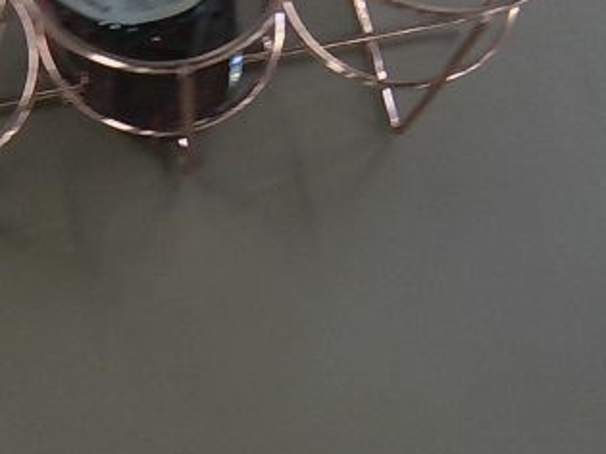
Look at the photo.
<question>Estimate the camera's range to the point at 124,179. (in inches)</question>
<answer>14.1 inches.</answer>
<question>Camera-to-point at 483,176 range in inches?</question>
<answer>15.2 inches.</answer>
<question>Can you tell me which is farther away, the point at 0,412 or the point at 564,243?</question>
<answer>The point at 564,243.</answer>
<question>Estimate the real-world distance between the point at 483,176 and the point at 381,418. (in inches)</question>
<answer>4.3 inches.</answer>
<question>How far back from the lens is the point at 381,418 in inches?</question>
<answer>14.0 inches.</answer>
